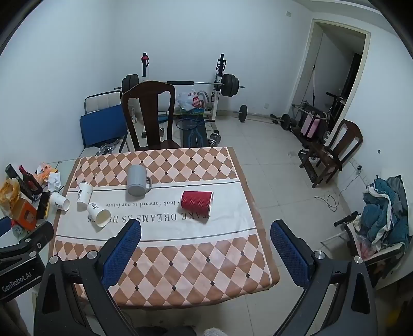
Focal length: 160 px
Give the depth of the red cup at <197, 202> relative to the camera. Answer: 55.1cm
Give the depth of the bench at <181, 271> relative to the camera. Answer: 44.2cm
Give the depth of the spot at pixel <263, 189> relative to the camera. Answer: 166.0cm
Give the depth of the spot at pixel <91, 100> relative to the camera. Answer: 111.9cm
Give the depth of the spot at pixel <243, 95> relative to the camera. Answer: 245.9cm
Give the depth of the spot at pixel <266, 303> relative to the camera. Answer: 87.8cm
